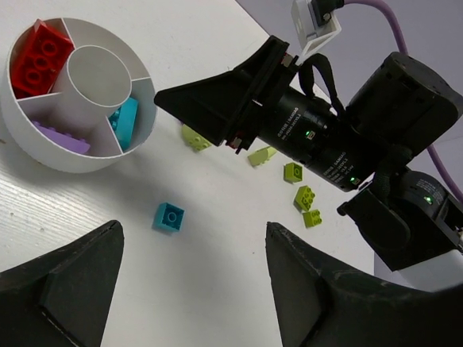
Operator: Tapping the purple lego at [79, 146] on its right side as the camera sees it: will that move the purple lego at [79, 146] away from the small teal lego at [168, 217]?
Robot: Yes
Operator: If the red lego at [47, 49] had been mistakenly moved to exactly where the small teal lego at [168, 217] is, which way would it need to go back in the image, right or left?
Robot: Left
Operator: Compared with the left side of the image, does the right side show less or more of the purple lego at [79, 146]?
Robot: Less
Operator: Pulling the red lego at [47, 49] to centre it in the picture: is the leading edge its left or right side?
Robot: Right
